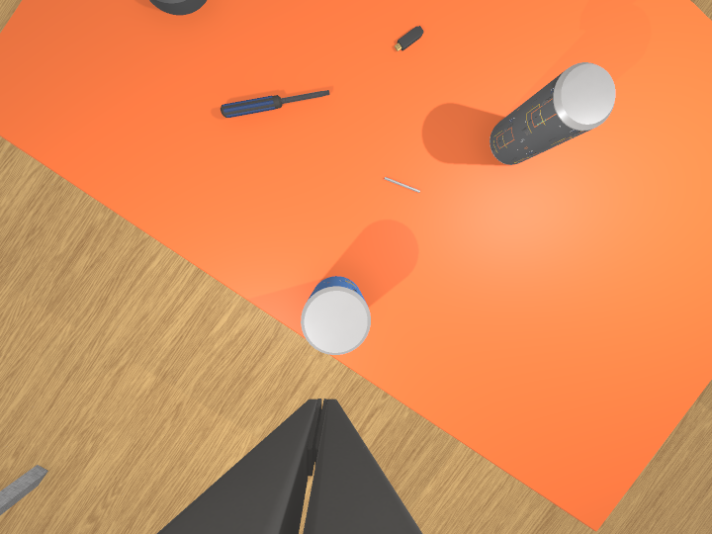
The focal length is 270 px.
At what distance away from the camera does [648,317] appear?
0.42 metres

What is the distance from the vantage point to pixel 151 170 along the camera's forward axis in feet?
1.17

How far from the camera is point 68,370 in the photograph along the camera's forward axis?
1002 mm

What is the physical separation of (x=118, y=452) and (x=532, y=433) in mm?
1428

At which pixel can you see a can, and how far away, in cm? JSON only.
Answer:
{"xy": [335, 316], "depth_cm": 27.7}

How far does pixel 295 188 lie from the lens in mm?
372

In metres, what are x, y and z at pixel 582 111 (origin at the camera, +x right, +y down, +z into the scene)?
(0.227, -0.156, 0.266)

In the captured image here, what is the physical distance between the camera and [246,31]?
13.91 inches

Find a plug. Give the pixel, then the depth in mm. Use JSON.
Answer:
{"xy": [409, 39], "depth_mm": 362}

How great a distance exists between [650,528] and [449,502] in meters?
0.97

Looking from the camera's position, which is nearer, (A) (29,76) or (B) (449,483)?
(A) (29,76)

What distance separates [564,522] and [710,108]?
1.64 metres

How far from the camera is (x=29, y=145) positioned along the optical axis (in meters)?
0.35

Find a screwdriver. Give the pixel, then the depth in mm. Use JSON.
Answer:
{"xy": [264, 104], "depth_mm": 347}

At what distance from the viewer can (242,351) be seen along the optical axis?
3.413 feet

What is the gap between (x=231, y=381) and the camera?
3.431ft

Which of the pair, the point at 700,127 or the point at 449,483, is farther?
the point at 449,483

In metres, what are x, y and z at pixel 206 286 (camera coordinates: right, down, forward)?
(-0.570, 0.073, 1.013)

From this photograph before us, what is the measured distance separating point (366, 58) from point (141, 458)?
1504 mm
